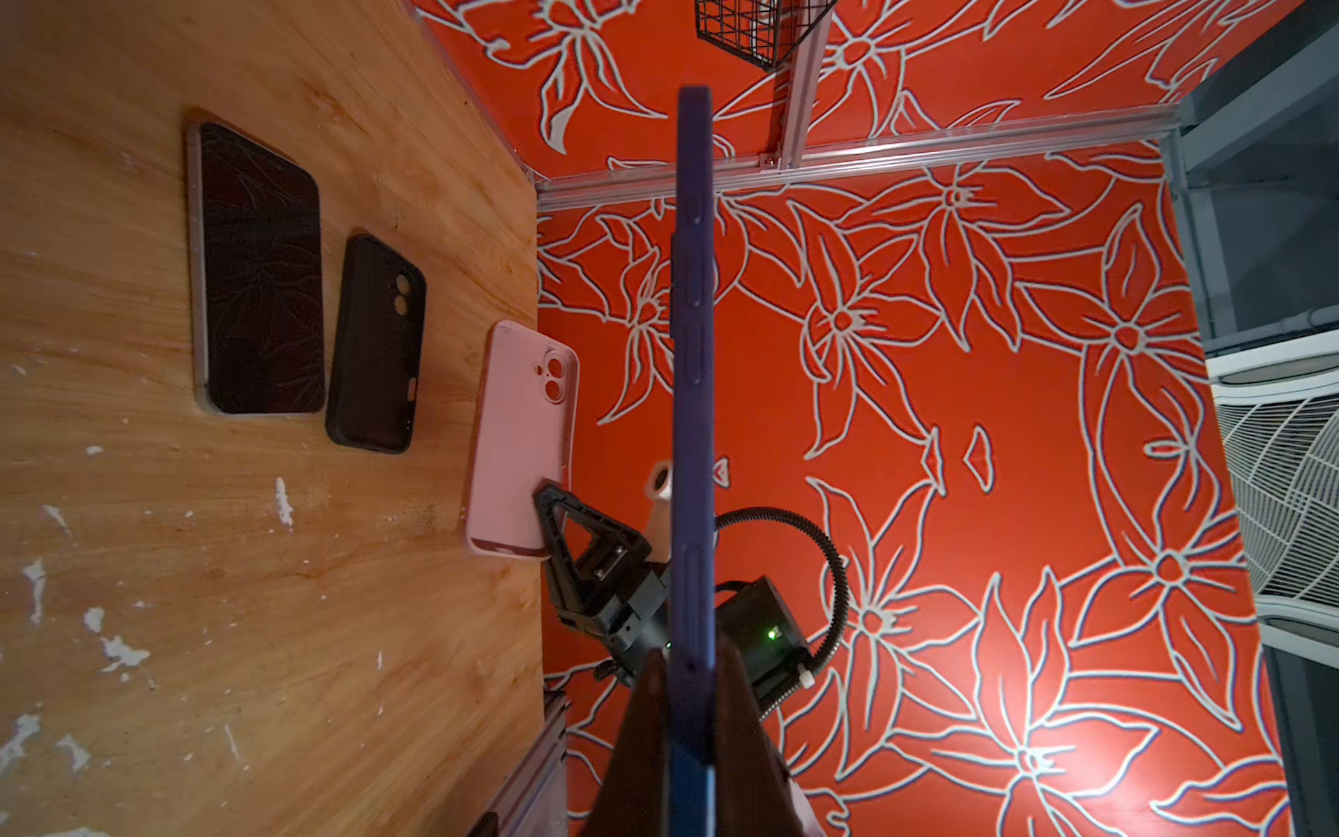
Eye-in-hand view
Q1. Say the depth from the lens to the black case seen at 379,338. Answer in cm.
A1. 36.1 centimeters

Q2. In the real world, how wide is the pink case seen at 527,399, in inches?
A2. 2.8 inches

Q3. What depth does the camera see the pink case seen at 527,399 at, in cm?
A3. 33.2 centimeters

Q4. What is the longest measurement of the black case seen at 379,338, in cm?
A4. 15.2 centimeters

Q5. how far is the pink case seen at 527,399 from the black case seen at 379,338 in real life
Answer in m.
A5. 0.135 meters

